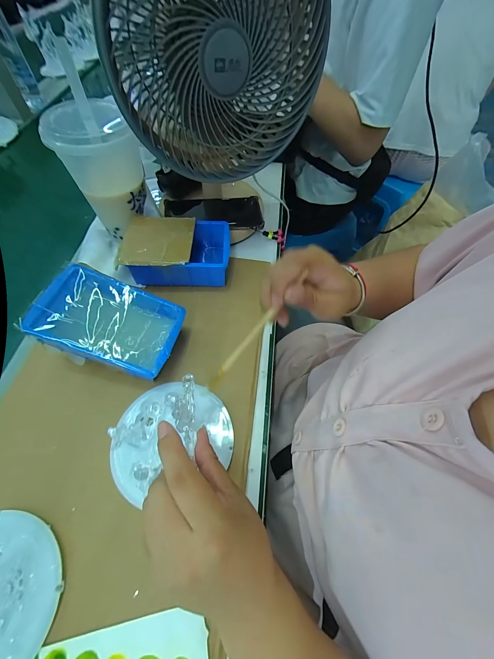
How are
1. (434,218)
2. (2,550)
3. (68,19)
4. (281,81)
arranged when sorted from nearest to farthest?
(2,550) < (281,81) < (434,218) < (68,19)

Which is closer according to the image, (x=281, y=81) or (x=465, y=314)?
(x=465, y=314)

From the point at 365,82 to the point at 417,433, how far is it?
0.57 m

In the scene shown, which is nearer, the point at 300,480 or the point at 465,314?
the point at 465,314

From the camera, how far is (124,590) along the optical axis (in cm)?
23.7

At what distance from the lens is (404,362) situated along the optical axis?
20.1 cm

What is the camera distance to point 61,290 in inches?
11.73

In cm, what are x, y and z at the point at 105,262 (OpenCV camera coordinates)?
(-21.7, -10.2, 40.5)

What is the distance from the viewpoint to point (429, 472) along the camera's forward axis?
0.15 metres

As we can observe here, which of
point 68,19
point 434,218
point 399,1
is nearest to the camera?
point 399,1

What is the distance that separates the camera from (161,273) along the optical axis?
0.38 m

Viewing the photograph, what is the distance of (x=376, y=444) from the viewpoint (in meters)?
0.19

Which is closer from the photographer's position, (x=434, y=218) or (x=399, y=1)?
(x=399, y=1)

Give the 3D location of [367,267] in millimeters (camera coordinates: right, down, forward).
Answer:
(151, -78, 332)

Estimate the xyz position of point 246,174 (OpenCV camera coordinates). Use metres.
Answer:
(-0.001, -0.206, 0.354)

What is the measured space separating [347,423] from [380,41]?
0.58 metres

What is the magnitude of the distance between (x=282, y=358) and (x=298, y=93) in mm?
370

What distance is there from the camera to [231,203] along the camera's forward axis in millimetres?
484

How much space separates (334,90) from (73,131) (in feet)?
1.54

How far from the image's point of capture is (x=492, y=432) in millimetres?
155

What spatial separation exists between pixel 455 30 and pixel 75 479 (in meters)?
1.28

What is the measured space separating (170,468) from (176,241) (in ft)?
1.02

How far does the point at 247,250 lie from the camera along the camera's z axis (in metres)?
0.46
